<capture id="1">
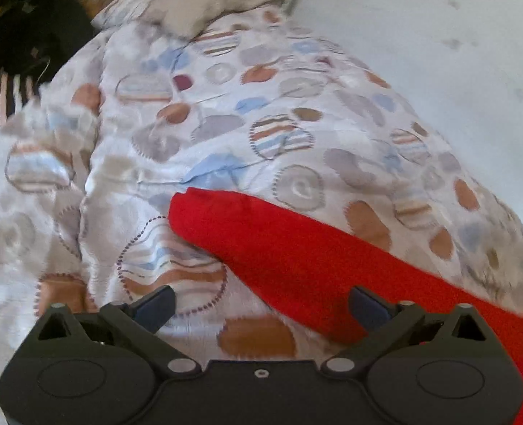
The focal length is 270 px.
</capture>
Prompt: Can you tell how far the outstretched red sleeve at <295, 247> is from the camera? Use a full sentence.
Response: The outstretched red sleeve at <295, 247> has a depth from the camera of 0.189 m.

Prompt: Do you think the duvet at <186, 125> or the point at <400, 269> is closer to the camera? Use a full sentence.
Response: In the comparison between the duvet at <186, 125> and the point at <400, 269>, the closer to the camera is the point at <400, 269>.

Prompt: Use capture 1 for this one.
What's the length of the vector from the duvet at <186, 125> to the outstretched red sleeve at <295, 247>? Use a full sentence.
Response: Going straight from the duvet at <186, 125> to the outstretched red sleeve at <295, 247> covers 0.236 m.

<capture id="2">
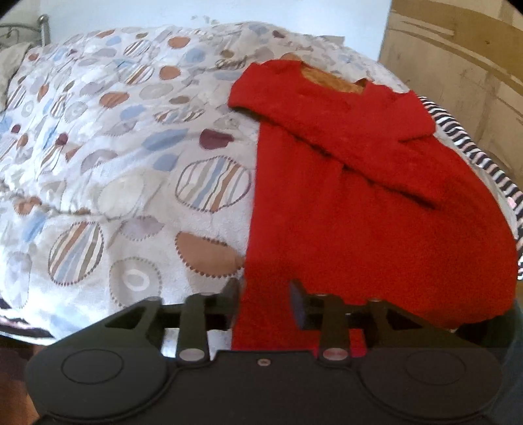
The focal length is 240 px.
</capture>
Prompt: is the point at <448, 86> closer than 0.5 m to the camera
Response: No.

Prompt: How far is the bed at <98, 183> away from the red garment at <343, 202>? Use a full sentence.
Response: The estimated distance from the red garment at <343, 202> to the bed at <98, 183> is 0.293 m.

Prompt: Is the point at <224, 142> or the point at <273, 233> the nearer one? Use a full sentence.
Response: Looking at the point at <224, 142> and the point at <273, 233>, what sits nearer the lens is the point at <273, 233>.

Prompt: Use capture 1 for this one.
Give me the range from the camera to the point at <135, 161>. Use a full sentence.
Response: The range from the camera to the point at <135, 161> is 0.258 m.

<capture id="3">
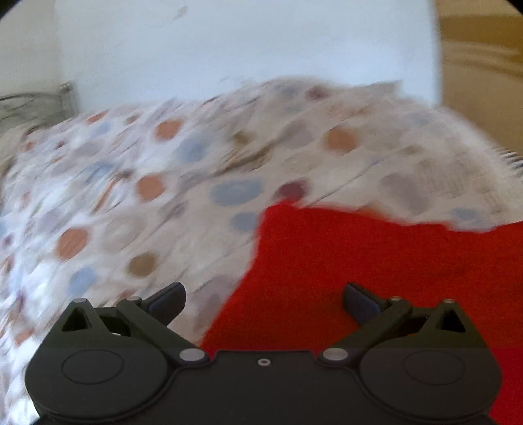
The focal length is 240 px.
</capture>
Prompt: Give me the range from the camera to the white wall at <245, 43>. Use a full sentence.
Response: The range from the camera to the white wall at <245, 43> is 0.983 m.

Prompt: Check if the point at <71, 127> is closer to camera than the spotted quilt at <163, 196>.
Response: No.

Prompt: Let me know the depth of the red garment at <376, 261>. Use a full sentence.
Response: Looking through the camera, the red garment at <376, 261> is about 0.175 m away.

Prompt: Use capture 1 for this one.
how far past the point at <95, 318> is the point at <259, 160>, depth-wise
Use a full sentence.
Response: The extra depth of the point at <259, 160> over the point at <95, 318> is 0.186 m.

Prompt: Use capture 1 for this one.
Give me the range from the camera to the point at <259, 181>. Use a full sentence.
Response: The distance between the camera and the point at <259, 181> comes out to 0.249 m.

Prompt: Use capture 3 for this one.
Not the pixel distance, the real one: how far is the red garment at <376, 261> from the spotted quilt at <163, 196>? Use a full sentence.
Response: The straight-line distance between the red garment at <376, 261> and the spotted quilt at <163, 196> is 0.281 m.

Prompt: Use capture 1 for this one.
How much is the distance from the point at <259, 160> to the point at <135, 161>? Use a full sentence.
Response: The segment joining the point at <259, 160> and the point at <135, 161> has a length of 0.130 m.

